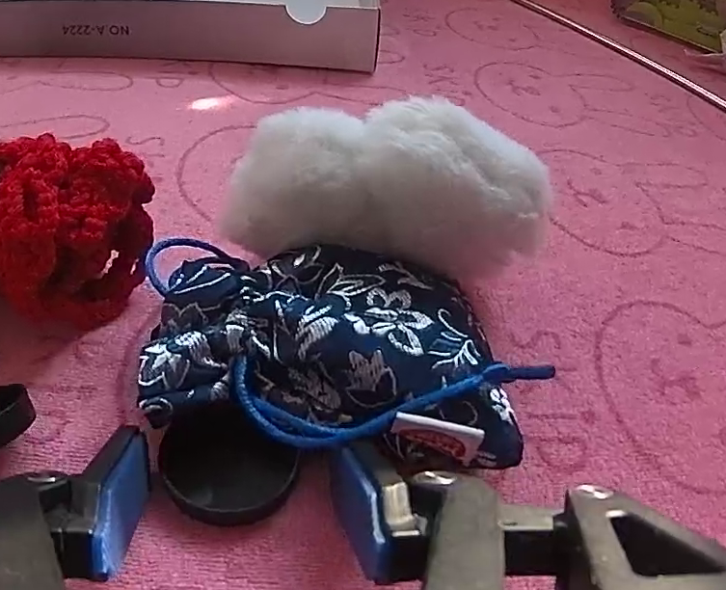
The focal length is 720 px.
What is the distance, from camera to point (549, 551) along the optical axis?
0.091m

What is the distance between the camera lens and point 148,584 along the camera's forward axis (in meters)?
0.141

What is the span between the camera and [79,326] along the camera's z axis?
0.194 meters

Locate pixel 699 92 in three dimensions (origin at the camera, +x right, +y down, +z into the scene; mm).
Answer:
(213, -122, 400)

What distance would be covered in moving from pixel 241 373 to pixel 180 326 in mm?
21

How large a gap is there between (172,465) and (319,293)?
0.182ft

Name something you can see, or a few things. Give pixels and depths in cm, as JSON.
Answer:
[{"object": "open silver box", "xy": [121, 31], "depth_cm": 33.7}, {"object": "red crochet pouch", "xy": [25, 219], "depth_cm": 17.2}, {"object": "metal rod", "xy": [632, 55], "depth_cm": 43.4}, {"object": "white fluffy pouch", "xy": [391, 185], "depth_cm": 17.9}, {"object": "blue floral drawstring pouch", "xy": [334, 344], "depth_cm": 16.1}]

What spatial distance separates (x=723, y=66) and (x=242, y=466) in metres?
0.449

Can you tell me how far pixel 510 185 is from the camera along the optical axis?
0.590ft

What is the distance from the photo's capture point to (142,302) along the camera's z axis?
20.8 centimetres

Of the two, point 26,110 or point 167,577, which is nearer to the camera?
point 167,577

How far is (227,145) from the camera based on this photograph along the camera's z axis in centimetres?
28.5

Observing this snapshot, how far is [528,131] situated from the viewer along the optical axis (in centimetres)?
32.7

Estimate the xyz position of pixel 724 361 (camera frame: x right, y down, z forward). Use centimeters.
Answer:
(12.1, 2.2, 21.6)

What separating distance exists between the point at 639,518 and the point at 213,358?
10.5cm

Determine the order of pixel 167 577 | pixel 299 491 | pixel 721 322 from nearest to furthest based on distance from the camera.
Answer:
pixel 167 577 → pixel 299 491 → pixel 721 322

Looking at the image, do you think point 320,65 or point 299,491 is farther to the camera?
point 320,65

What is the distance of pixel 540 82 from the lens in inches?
14.96
